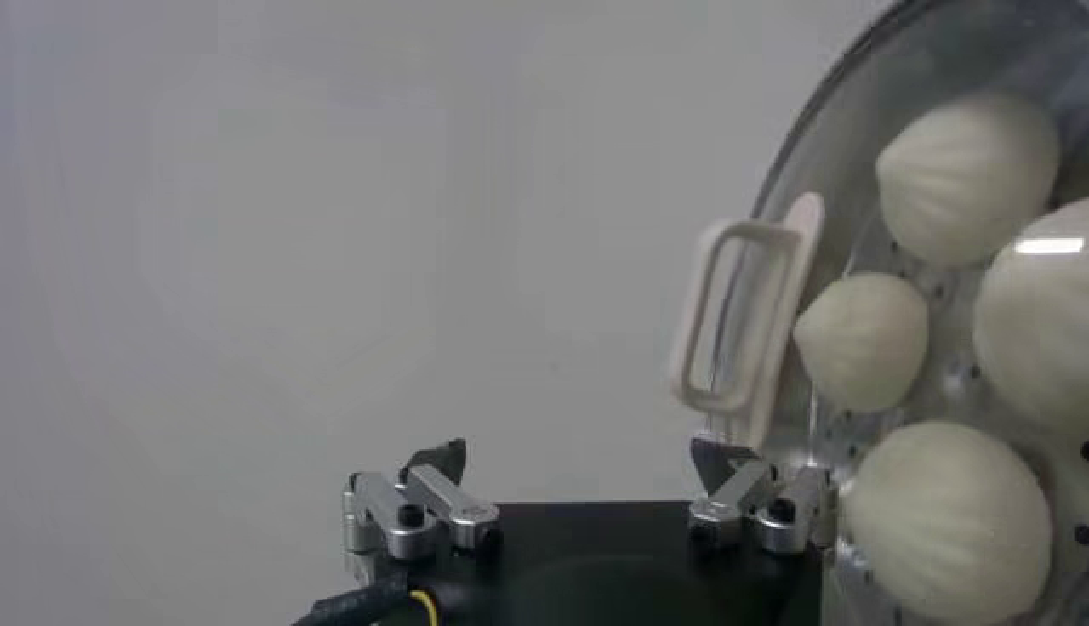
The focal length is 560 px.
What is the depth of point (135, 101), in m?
0.560
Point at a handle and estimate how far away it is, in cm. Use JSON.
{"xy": [744, 313], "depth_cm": 37.2}
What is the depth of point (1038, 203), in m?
0.227
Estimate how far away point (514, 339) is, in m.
0.594
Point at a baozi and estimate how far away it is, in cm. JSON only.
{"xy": [861, 339], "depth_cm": 28.5}
